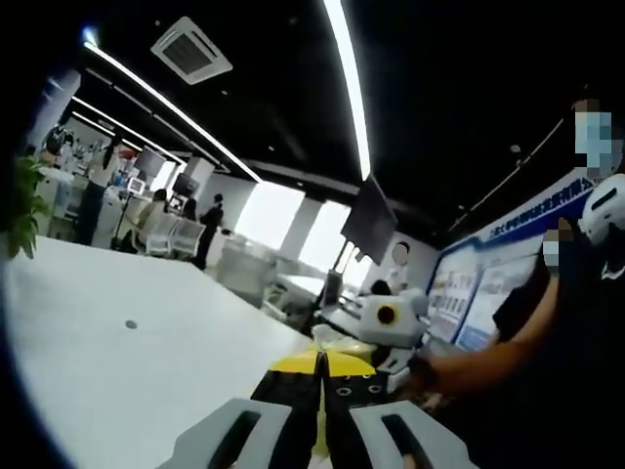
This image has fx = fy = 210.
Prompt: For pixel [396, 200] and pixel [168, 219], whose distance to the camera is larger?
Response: I'd go with pixel [396, 200].

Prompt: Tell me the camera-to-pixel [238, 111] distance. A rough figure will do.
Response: Estimated at 2.7 metres.

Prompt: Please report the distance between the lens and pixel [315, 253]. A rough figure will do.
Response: 5.0 metres or so.

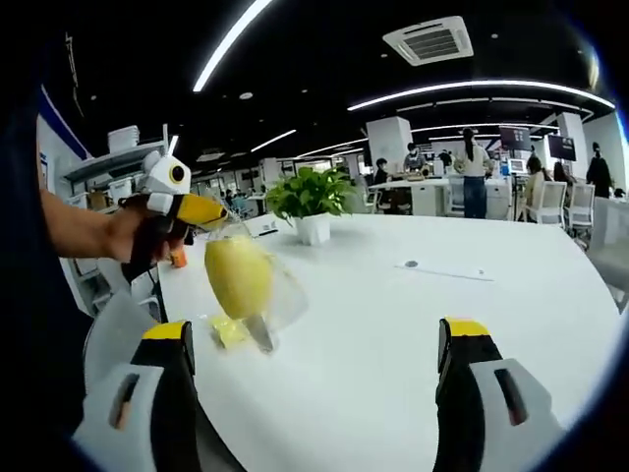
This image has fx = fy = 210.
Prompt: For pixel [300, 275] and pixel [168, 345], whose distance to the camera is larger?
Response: I'd go with pixel [300, 275].

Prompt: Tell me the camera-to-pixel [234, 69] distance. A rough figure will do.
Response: Estimated at 2.1 metres.

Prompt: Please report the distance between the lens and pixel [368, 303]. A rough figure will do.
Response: 0.4 metres or so.

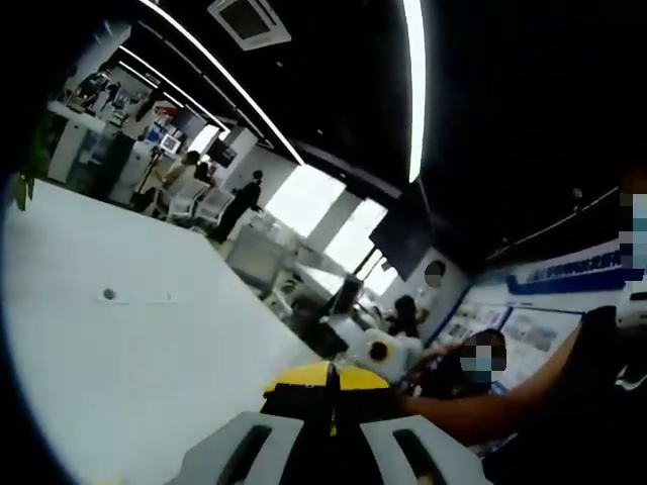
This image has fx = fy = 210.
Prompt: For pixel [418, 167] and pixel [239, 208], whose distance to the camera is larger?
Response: I'd go with pixel [239, 208].

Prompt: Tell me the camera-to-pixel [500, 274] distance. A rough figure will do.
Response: Estimated at 2.7 metres.

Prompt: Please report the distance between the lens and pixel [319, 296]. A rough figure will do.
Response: 2.3 metres or so.

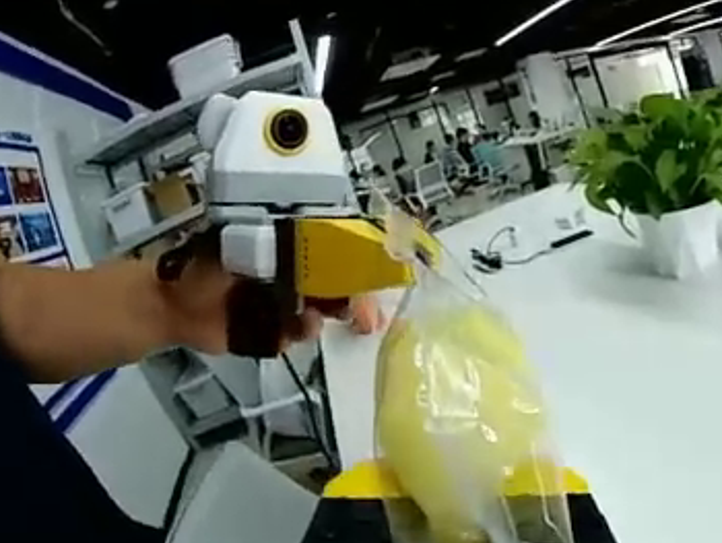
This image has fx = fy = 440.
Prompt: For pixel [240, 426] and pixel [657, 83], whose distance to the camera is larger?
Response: I'd go with pixel [657, 83].

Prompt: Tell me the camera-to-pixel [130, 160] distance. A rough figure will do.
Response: Estimated at 2.6 metres.

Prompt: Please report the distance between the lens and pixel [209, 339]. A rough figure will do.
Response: 0.3 metres or so.

